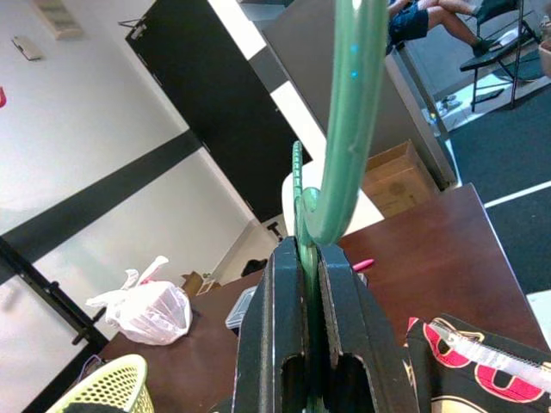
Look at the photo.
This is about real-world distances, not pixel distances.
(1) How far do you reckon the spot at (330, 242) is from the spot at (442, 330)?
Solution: 12.7 in
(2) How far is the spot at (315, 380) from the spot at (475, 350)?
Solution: 11.2 in
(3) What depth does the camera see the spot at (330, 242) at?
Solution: 2.6 in
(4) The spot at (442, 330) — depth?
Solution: 13.0 in
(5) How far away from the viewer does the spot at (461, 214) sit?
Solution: 20.1 in
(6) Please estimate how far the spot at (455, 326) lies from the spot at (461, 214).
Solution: 8.9 in
